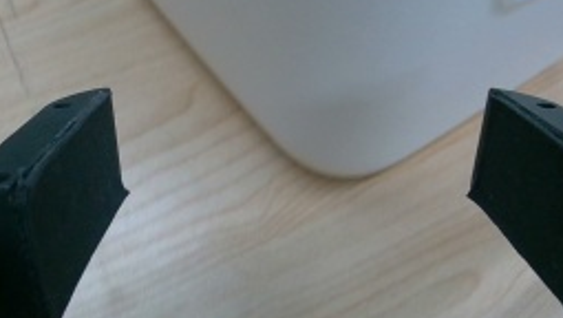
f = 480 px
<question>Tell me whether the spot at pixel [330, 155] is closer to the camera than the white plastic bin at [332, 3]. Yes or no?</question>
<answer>no</answer>
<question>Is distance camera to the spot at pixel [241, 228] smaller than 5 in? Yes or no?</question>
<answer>no</answer>
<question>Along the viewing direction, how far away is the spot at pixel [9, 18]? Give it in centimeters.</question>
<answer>24.2 cm</answer>
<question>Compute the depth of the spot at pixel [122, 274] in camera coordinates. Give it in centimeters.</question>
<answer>17.2 cm</answer>
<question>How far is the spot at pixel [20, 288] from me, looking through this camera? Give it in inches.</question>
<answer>2.6 in</answer>
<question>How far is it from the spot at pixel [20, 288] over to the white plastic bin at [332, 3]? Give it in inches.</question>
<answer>4.0 in</answer>
